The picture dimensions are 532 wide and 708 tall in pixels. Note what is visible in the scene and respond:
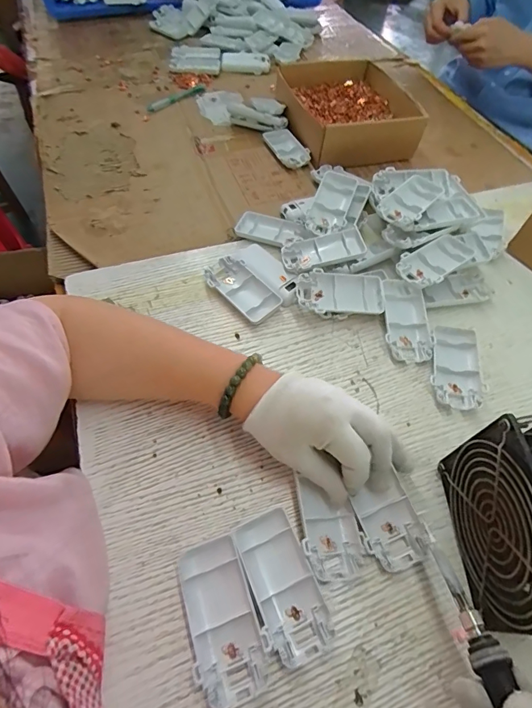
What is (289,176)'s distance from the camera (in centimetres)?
58.8

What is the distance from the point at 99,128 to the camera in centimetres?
60.9

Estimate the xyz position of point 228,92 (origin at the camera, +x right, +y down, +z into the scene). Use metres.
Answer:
(-0.069, -0.479, 0.700)

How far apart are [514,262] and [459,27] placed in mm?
584

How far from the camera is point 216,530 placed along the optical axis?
34.6 cm

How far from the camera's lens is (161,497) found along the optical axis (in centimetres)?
35.5

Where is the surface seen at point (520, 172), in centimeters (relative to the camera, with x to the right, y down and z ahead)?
(42.7, -30.7, 65.9)

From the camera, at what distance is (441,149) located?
0.659 m

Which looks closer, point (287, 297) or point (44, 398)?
point (44, 398)

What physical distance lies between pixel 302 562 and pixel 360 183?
0.432 metres

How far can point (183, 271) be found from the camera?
1.580 feet

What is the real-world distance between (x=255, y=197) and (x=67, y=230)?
0.253 metres

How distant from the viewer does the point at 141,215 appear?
532mm

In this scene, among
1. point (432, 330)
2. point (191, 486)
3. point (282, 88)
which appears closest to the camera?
point (191, 486)

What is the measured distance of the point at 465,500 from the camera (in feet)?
1.090

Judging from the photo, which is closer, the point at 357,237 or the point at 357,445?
the point at 357,445

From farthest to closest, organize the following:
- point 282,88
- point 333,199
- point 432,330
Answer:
1. point 282,88
2. point 333,199
3. point 432,330

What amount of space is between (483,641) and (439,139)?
2.263ft

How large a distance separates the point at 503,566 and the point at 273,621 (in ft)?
0.533

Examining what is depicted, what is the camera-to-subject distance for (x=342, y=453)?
1.049ft

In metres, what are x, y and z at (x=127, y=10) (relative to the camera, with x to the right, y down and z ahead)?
(-0.299, -0.742, 0.807)

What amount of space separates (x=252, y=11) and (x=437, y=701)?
1.099 meters

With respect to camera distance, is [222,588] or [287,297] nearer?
[222,588]
